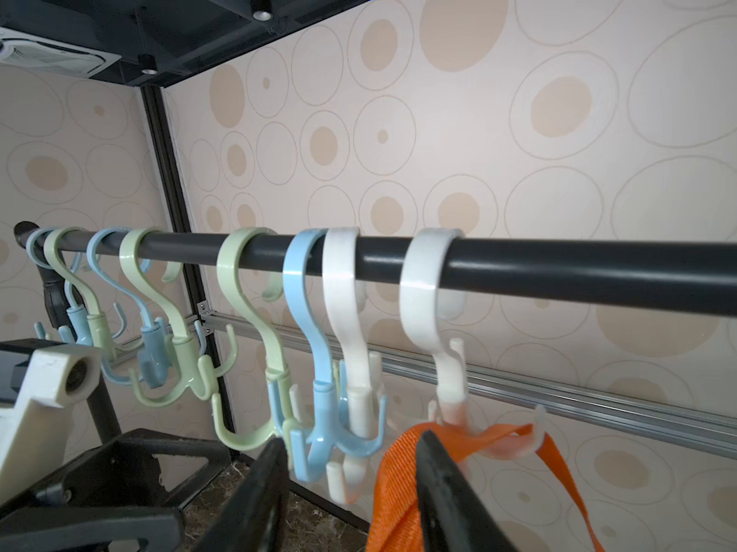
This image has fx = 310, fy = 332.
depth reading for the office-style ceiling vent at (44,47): 457 mm
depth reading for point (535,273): 100 mm
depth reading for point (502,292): 108 mm
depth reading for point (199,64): 588 mm
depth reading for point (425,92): 425 mm
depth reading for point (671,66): 319 mm
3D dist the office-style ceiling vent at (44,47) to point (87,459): 618 mm
